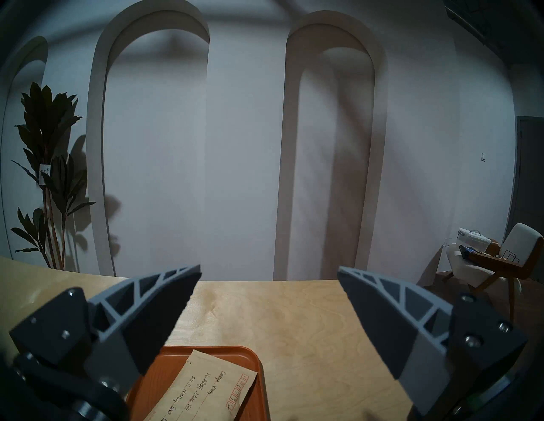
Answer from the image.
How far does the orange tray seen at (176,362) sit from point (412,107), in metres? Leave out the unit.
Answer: 2.09
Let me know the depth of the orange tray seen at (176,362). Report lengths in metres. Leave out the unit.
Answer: 0.27
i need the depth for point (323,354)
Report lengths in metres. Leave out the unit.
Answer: 0.30
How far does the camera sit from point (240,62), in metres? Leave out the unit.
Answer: 1.25
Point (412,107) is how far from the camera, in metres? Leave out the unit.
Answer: 1.51
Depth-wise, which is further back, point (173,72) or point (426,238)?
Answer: point (426,238)
